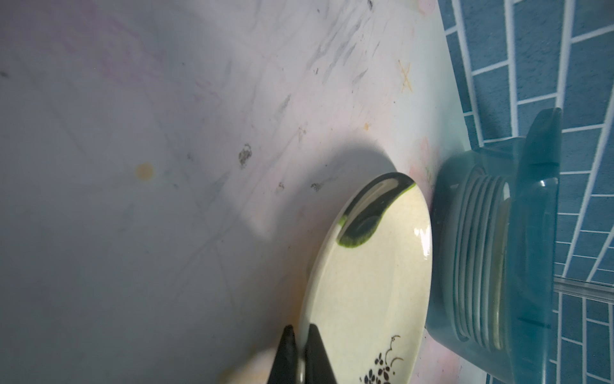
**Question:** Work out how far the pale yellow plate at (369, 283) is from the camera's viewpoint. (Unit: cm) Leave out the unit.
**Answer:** 13.4

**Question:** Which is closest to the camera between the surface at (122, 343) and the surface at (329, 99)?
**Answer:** surface at (122, 343)

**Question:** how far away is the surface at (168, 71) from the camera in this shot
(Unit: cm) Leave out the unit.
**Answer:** 6.6

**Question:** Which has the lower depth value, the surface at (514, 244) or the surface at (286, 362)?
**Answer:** surface at (286, 362)

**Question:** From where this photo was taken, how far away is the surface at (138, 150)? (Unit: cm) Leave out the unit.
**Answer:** 6.3

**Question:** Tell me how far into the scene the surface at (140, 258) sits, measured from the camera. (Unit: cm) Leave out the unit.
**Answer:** 6.4

